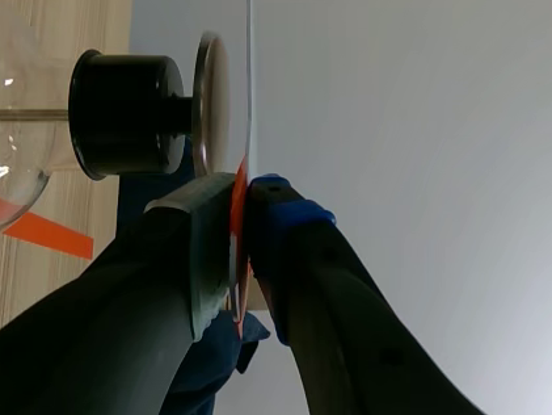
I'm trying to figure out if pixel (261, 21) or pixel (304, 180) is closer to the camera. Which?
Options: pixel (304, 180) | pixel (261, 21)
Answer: pixel (261, 21)
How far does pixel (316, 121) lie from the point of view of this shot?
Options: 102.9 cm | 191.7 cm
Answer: 102.9 cm
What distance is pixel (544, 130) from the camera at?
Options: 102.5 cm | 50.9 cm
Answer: 102.5 cm
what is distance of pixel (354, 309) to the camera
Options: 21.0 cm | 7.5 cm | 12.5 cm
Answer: 7.5 cm
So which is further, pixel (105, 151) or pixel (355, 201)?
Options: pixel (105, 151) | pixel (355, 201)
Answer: pixel (355, 201)
